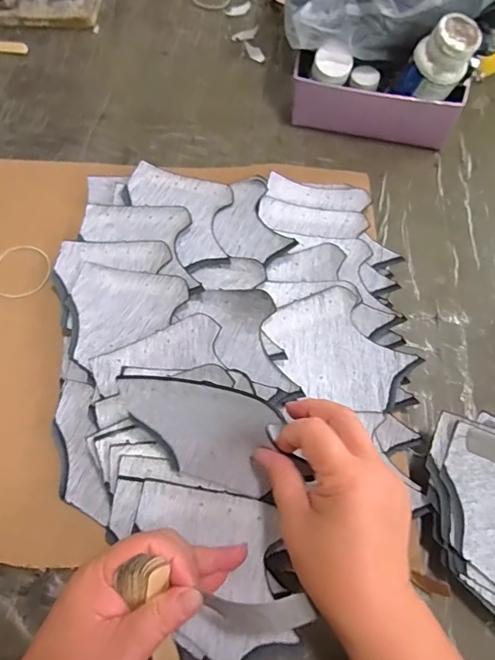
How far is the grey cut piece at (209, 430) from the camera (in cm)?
30.6
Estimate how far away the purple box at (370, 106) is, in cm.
47.7
